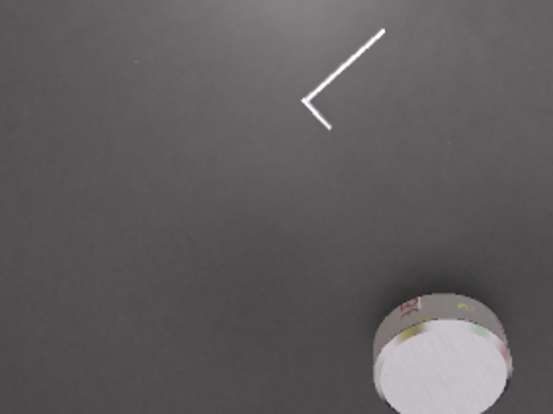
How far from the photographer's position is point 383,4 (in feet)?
1.029

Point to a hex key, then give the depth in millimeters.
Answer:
(333, 75), 329 millimeters

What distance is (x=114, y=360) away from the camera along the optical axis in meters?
0.438

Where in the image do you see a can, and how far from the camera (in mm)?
(440, 358), 361 mm

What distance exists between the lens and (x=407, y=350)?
1.187ft

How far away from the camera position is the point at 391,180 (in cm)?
35.3

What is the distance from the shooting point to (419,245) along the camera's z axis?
1.210ft

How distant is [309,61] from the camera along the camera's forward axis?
1.086 ft
